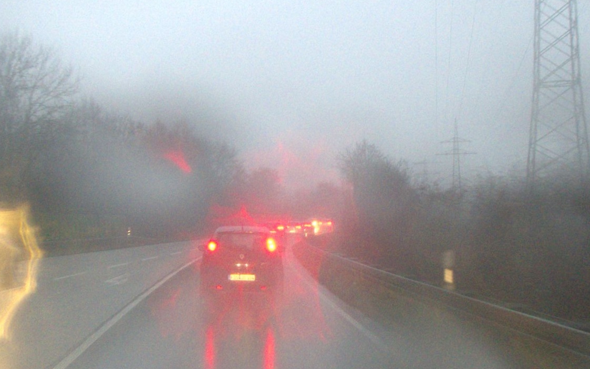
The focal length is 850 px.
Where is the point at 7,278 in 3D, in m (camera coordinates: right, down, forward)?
(-6.27, 1.95, 18.11)

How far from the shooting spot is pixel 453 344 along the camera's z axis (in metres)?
10.9

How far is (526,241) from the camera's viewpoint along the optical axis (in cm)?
1700

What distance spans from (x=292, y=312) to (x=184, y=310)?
6.43 feet

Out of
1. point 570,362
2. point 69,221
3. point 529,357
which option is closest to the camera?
point 570,362

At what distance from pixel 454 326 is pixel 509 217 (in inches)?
326

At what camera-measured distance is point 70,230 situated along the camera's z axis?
41.6 m

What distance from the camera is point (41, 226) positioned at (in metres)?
37.1

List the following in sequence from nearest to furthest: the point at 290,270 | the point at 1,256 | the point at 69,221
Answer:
the point at 290,270
the point at 1,256
the point at 69,221

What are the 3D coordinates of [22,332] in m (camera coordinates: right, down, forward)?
(-3.78, 1.95, 11.53)

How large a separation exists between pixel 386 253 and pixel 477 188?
11.1 metres

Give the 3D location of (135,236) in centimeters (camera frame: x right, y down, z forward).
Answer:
(-990, 311, 5226)

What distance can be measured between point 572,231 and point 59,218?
94.7ft

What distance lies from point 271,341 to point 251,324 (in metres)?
0.48

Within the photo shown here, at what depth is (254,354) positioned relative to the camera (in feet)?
50.0

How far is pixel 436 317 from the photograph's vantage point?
13.8 metres

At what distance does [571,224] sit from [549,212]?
1.16m

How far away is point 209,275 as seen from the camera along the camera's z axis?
604 inches

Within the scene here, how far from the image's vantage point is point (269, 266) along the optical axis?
50.6 ft

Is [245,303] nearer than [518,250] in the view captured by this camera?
Yes

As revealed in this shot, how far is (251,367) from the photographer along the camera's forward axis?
1527 cm

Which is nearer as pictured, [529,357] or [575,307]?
[529,357]

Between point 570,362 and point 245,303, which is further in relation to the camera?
point 245,303
